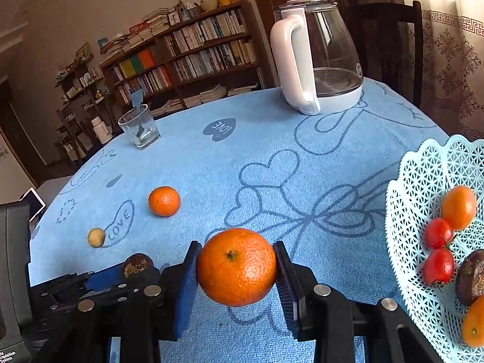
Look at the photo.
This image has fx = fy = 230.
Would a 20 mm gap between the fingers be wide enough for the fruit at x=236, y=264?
No
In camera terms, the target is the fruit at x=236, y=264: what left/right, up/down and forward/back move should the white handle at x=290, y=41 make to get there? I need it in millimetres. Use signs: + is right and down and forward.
(-68, 217, -139)
